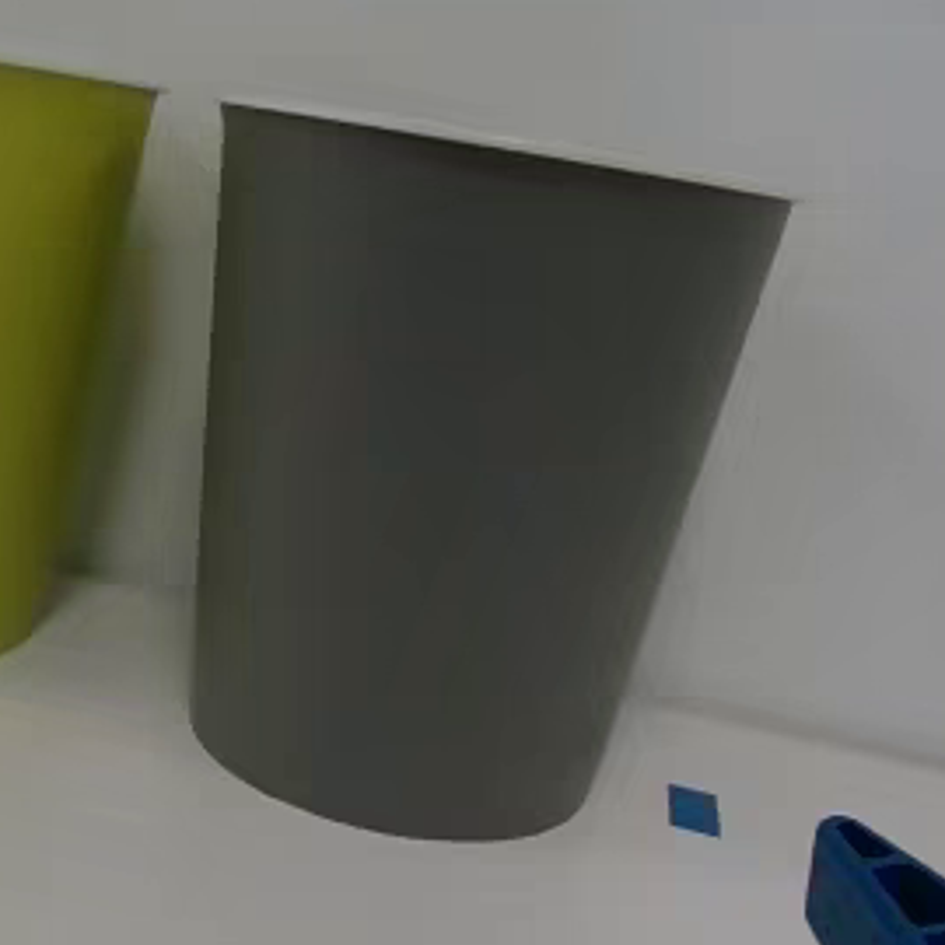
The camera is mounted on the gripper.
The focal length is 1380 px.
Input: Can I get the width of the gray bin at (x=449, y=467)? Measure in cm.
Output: 16.3 centimetres
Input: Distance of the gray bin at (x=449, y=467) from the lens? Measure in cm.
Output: 42.2 centimetres
